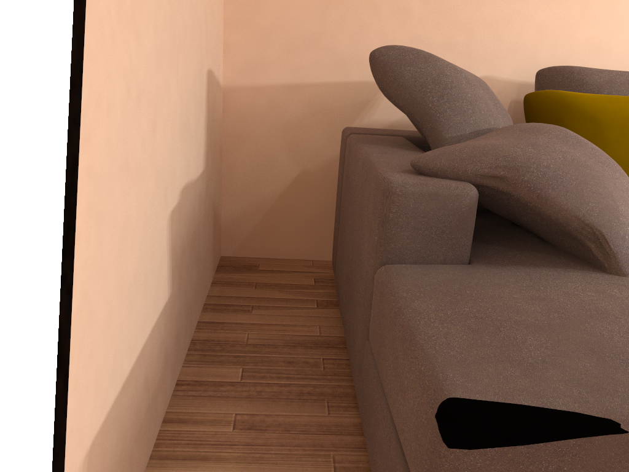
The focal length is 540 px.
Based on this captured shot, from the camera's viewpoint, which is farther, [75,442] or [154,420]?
[154,420]

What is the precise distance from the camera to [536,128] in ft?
5.65

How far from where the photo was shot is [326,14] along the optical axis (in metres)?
2.61

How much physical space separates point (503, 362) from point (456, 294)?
0.93 ft

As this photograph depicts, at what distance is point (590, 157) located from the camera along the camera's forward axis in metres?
1.57

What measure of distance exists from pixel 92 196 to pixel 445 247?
90cm

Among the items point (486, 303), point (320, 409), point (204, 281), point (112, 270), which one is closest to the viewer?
point (112, 270)

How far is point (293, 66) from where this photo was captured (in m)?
2.68

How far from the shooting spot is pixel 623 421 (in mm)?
867

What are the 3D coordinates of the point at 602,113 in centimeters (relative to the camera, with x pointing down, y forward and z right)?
(-48, 215, 114)

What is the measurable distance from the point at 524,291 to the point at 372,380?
45 centimetres

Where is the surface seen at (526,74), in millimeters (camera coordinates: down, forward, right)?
(-812, 2734, 1065)

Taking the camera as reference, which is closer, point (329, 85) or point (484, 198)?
point (484, 198)

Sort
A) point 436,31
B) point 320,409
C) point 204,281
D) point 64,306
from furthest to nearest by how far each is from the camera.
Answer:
point 436,31
point 204,281
point 320,409
point 64,306

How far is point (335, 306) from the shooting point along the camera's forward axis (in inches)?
96.2

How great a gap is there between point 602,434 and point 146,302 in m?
1.09

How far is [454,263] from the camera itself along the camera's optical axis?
147 cm

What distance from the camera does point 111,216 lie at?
3.43 ft

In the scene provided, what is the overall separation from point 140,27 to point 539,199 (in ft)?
3.37

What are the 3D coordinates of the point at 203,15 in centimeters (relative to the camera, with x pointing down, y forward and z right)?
(-81, 200, -41)

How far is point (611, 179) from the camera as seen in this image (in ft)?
4.98

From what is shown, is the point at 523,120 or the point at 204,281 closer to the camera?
the point at 204,281

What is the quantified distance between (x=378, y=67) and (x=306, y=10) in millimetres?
882
